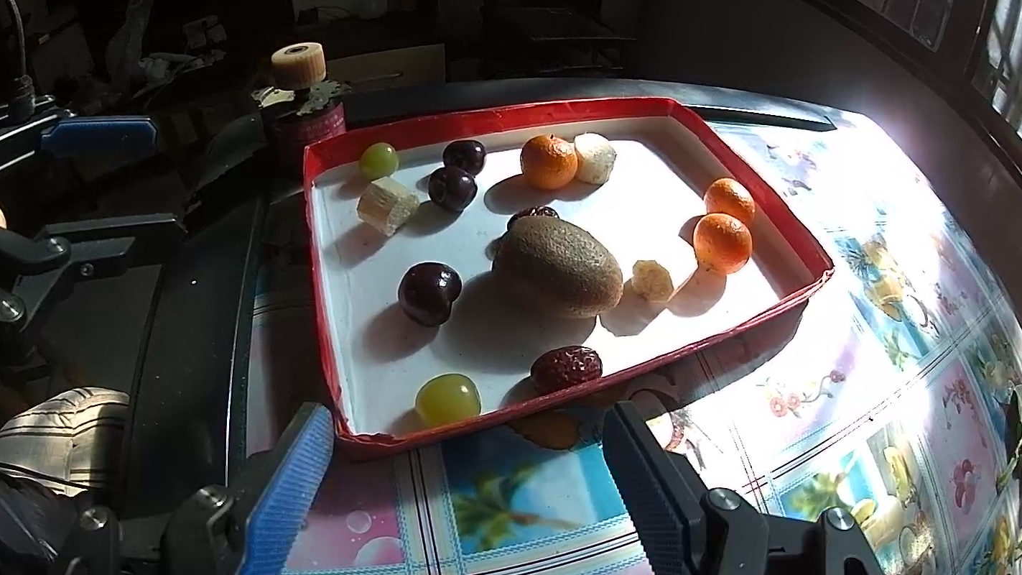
**Question:** Plotting raw top-origin pixel (x, y) centers on a standard y-up chart, which point sits nearer the chart's bottom, the dark cherry at pixel (429, 293) or the pale ribbed cap at pixel (299, 65)?
**Answer:** the pale ribbed cap

**Question:** Putting the brown fuzzy kiwi and the pale ribbed cap at pixel (299, 65) in a lunchbox without changing their sideways order in the image, on which side does the brown fuzzy kiwi end up: left or right?
**Answer:** right

**Question:** With x increasing toward the image's left edge, which of the pale ribbed cap at pixel (299, 65) or the wrinkled red date has the larger x?
**Answer:** the pale ribbed cap

**Question:** To describe the green grape at pixel (447, 399) compared to the brown fuzzy kiwi in real life, which word is accurate, smaller or bigger?
**Answer:** smaller

**Question:** Does the brown fuzzy kiwi need a bigger clear spot on the shelf than the green grape at pixel (447, 399) before the robot sets it down?
**Answer:** yes

